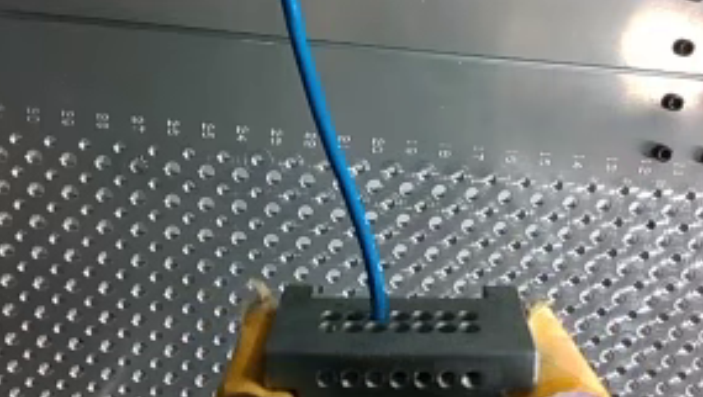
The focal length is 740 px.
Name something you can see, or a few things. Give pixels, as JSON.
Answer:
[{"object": "grey connector", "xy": [400, 348]}]

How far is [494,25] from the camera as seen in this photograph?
41.7 centimetres

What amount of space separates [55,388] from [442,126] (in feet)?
0.99

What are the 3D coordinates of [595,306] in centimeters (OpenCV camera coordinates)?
(15.5, 6.9, 46.1)

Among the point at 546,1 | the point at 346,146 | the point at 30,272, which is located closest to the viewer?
the point at 546,1

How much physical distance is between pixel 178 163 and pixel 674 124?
0.957 feet

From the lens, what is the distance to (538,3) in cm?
41.3

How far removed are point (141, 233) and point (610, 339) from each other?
11.90 inches

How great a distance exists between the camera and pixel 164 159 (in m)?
0.45

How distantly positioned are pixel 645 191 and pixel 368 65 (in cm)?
18.2

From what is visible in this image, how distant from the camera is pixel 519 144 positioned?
43.5 cm

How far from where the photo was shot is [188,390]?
490mm

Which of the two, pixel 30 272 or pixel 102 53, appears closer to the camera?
pixel 102 53

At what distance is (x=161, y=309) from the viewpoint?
0.47 m

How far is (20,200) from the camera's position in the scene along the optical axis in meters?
0.46

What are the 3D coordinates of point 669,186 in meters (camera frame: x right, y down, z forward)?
(0.191, -0.007, 0.438)

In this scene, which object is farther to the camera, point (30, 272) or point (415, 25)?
point (30, 272)

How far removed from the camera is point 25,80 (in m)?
0.44
